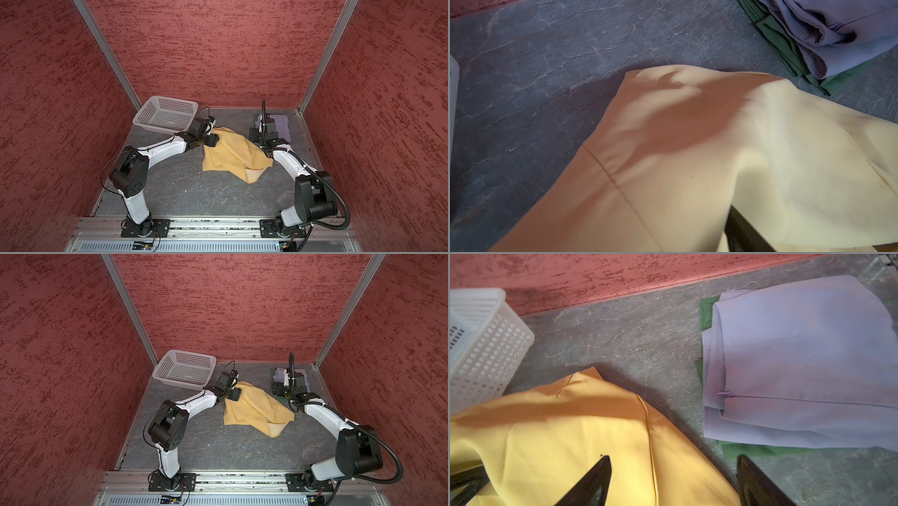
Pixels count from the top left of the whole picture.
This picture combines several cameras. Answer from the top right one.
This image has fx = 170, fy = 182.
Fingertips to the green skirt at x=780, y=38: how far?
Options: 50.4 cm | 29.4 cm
29.4 cm

